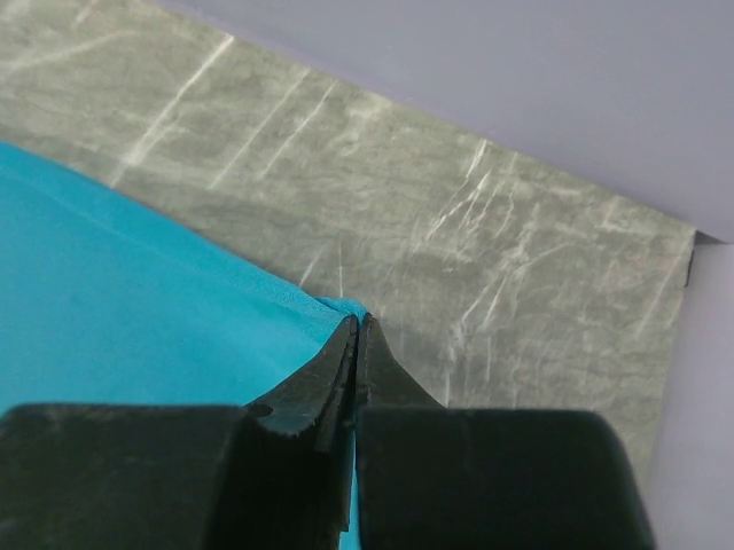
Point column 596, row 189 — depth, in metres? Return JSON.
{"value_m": 0.295}
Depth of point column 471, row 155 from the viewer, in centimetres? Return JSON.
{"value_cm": 27.8}
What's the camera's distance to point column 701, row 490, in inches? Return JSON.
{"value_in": 10.9}
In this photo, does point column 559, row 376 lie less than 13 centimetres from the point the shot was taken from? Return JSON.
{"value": false}
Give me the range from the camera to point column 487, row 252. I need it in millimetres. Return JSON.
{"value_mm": 275}
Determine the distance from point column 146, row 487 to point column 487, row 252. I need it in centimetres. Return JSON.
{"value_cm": 26.0}
